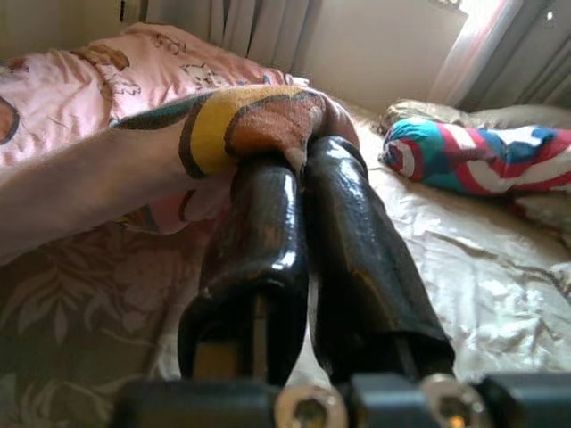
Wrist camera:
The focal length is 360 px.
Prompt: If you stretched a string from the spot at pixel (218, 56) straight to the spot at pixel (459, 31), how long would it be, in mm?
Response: 932 mm

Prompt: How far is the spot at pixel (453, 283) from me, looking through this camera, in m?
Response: 0.783 m

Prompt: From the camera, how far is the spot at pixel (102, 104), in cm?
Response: 79.0 cm

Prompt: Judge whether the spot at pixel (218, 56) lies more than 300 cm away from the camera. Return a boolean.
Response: False

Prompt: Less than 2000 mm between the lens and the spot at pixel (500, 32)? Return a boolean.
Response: True

